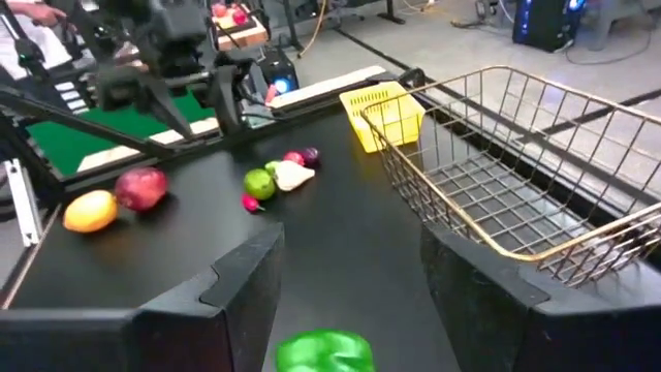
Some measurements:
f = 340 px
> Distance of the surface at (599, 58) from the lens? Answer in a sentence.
Looking through the camera, the surface at (599, 58) is about 2382 millimetres away.
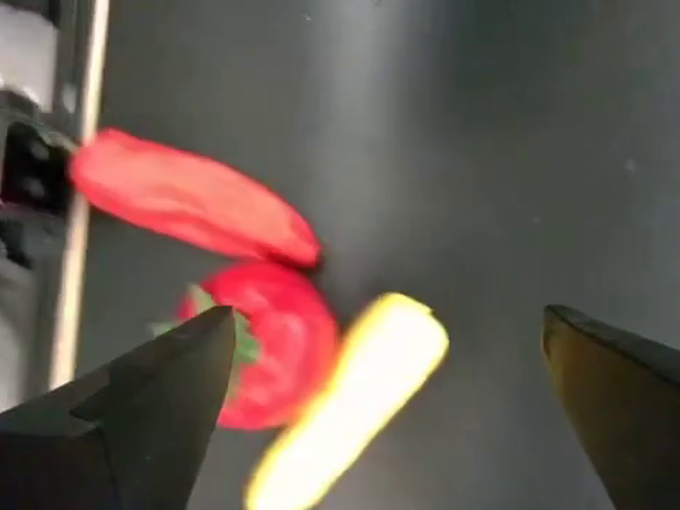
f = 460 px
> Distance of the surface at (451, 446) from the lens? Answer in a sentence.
Looking through the camera, the surface at (451, 446) is about 229 millimetres away.
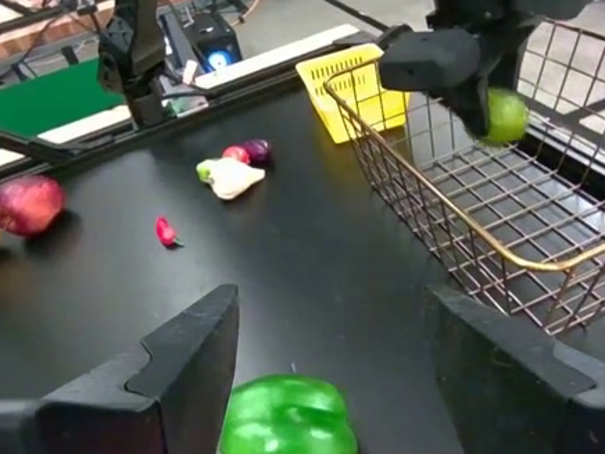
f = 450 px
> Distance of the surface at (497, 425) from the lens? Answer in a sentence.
Looking through the camera, the surface at (497, 425) is about 75 millimetres away.
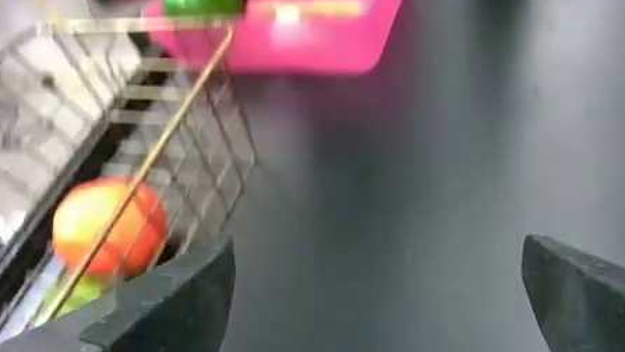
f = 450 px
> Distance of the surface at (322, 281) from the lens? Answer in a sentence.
Looking through the camera, the surface at (322, 281) is about 311 millimetres away.
